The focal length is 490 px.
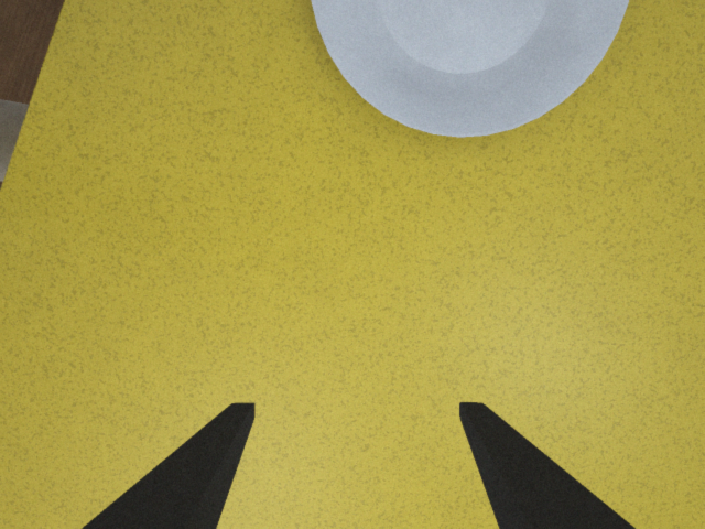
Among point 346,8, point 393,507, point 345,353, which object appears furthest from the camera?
point 393,507

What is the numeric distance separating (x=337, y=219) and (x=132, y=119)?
173 millimetres

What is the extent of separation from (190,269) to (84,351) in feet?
0.384

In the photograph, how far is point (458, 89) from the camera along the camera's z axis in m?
0.353

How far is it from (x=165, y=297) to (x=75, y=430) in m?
0.149

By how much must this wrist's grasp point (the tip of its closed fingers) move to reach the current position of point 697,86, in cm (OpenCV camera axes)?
(25.2, -16.8, 23.1)

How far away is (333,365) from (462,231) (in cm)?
15.1

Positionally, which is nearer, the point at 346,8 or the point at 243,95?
the point at 346,8

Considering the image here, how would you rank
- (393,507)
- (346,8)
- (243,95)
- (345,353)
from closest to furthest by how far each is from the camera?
1. (346,8)
2. (243,95)
3. (345,353)
4. (393,507)

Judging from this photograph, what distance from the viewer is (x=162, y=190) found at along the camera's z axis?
381mm

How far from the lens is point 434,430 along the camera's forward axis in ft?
1.363

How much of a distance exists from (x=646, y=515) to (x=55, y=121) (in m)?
0.587

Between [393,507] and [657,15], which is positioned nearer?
[657,15]

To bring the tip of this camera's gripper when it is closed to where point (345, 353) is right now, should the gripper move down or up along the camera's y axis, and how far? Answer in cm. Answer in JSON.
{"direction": "down", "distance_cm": 3.6}

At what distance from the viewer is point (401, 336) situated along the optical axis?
0.400m

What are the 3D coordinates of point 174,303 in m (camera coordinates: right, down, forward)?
(-0.145, 0.032, 0.398)

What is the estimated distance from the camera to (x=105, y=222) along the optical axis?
387 mm

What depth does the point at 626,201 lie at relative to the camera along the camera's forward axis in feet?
1.229

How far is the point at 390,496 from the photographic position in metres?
0.429

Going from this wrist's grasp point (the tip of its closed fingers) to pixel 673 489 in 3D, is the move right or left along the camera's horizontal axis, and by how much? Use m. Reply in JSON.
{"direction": "right", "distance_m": 0.276}

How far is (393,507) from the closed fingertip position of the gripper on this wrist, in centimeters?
35.3

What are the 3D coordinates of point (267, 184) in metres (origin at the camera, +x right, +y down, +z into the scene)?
(-0.066, -0.062, 0.378)

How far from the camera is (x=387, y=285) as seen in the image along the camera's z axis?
0.392m

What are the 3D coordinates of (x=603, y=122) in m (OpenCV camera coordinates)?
(0.187, -0.106, 0.364)

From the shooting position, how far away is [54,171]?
0.380 m

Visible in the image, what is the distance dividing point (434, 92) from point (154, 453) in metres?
0.378
